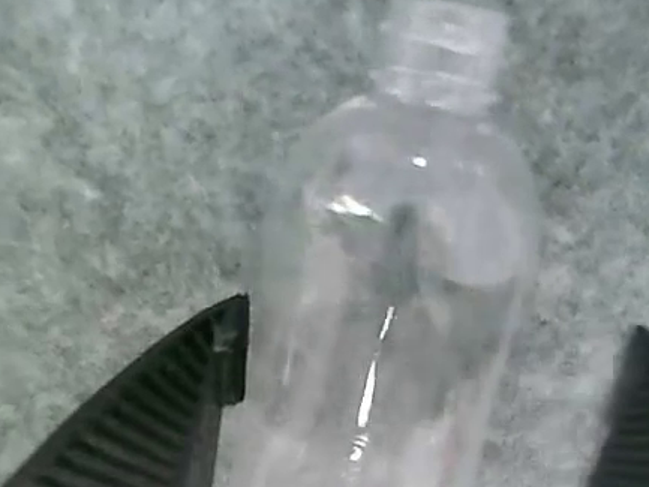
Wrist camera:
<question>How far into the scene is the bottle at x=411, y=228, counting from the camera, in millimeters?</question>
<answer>131 mm from the camera.</answer>
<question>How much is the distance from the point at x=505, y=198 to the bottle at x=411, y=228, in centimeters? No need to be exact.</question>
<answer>That's roughly 2 cm.</answer>
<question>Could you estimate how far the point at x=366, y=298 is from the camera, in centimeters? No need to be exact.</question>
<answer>13 cm from the camera.</answer>
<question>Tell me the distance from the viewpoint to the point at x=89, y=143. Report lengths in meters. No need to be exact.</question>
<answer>It's 0.12 m away.</answer>
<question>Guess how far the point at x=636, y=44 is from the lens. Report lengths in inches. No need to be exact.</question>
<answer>I'd say 5 in.</answer>
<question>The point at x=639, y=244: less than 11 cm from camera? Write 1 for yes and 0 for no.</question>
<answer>0</answer>
